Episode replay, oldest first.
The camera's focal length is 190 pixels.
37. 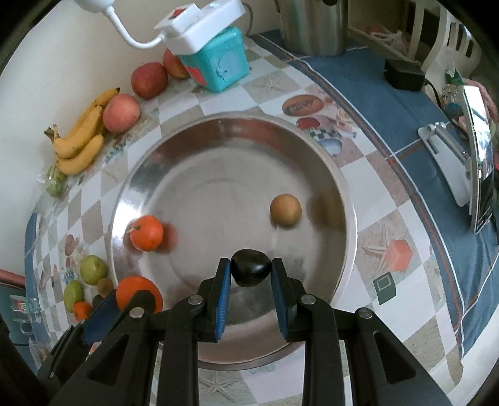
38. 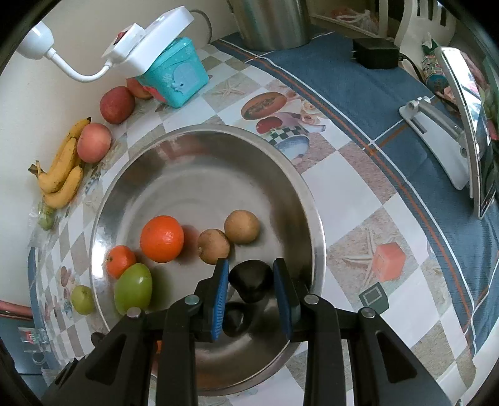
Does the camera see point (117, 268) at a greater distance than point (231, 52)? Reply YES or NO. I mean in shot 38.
NO
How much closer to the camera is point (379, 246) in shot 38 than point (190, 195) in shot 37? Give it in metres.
0.074 meters
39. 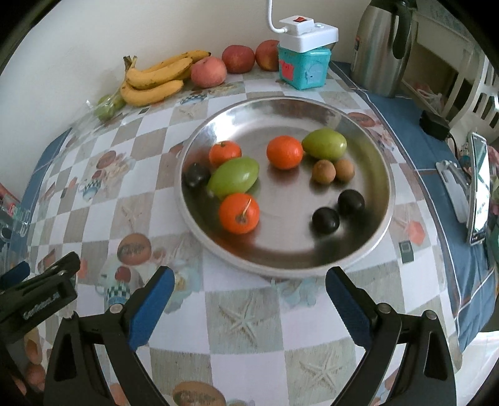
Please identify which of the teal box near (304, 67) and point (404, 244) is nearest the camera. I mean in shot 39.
Point (404, 244)
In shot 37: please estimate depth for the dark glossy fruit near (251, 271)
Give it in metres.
0.112 meters
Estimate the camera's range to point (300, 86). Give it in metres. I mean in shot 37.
0.203 meters
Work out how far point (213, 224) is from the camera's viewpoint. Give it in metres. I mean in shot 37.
0.176 meters
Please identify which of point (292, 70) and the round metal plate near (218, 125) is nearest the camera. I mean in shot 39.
The round metal plate near (218, 125)
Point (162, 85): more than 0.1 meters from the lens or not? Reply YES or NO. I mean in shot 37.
YES
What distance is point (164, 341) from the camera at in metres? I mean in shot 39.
0.141 meters
